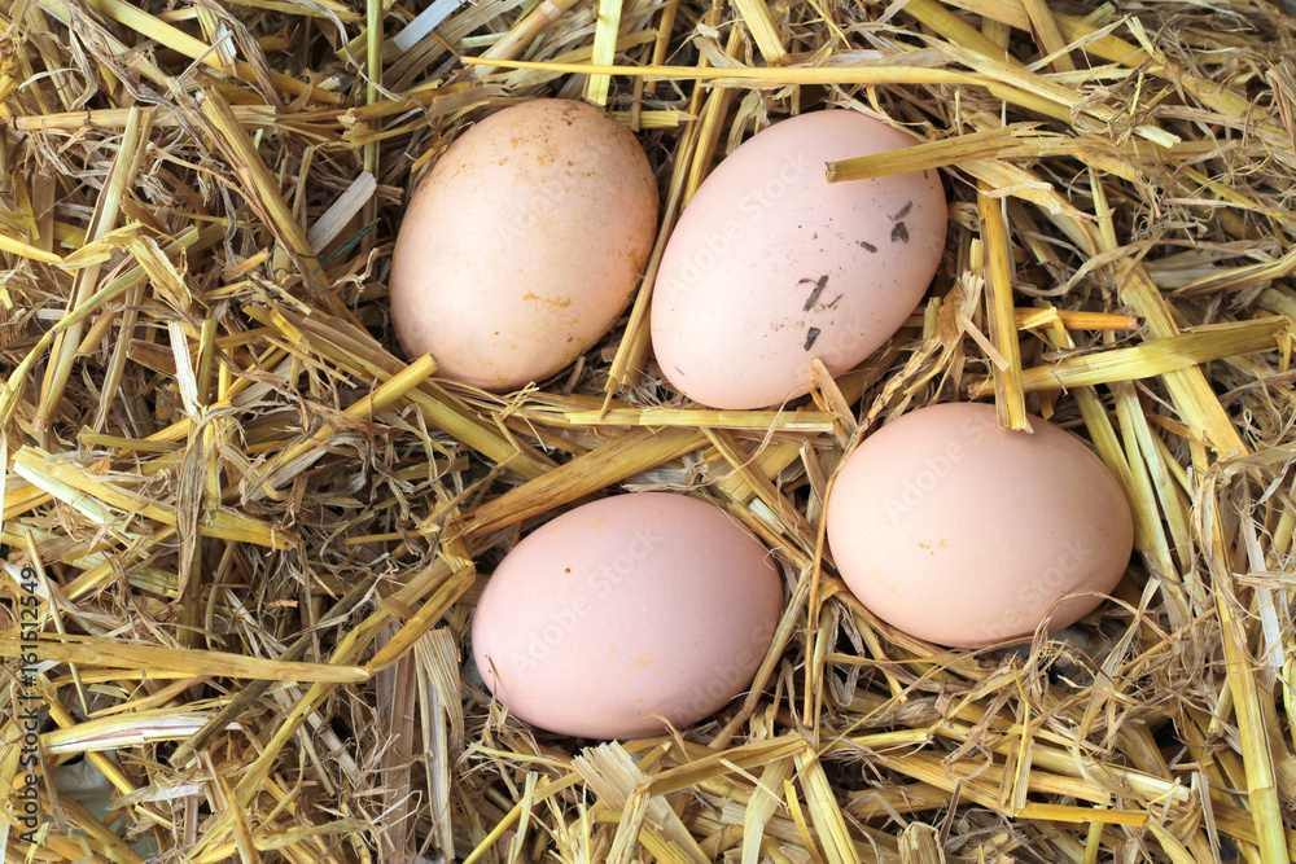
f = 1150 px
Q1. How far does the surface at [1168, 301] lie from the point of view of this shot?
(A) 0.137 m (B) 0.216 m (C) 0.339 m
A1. B

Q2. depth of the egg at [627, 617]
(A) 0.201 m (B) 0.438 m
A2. A

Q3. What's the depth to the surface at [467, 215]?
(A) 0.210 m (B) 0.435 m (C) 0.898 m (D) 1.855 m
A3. A

